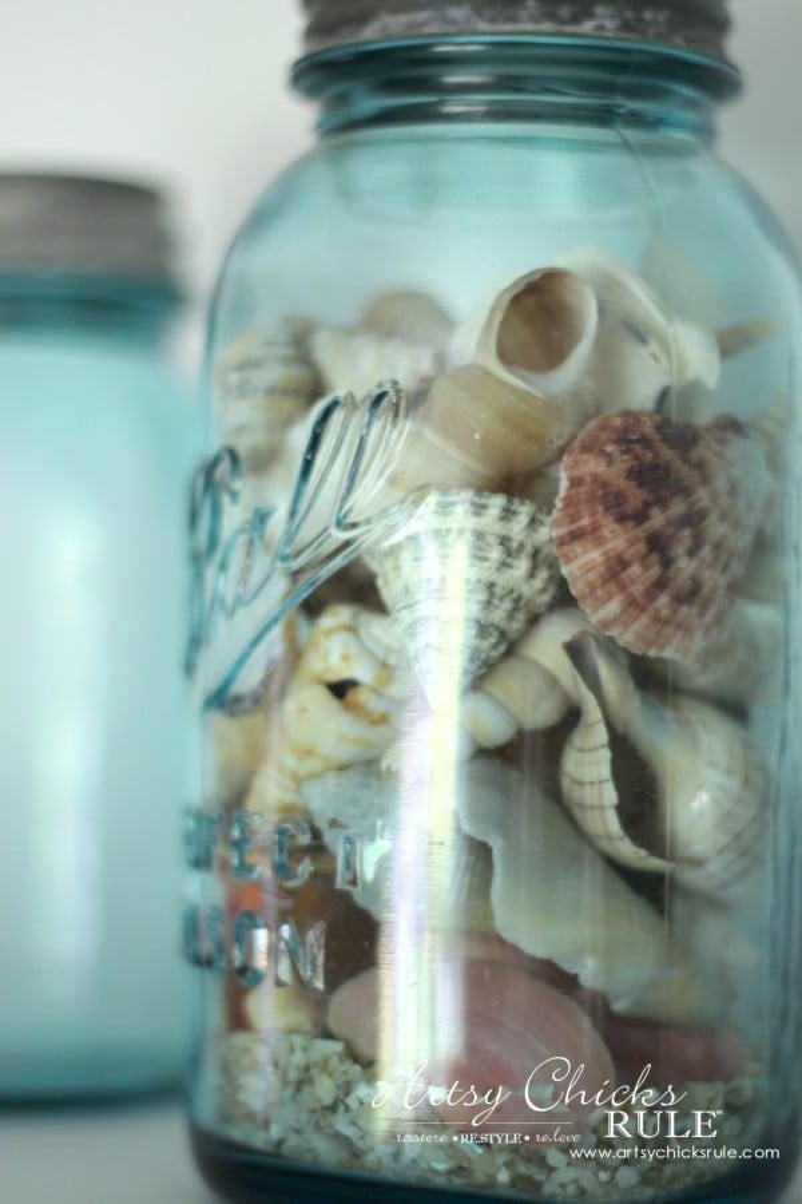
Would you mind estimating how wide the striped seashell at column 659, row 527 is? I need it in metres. Around 0.037 m
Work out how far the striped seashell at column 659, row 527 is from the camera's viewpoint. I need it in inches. Around 18.2 in
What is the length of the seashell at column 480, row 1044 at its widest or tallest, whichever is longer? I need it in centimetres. Around 4.6 cm
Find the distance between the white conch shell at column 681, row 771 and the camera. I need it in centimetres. Around 46.6 cm
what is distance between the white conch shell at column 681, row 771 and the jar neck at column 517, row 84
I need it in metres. Around 0.116 m
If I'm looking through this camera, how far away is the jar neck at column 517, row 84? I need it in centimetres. Around 47.9 cm
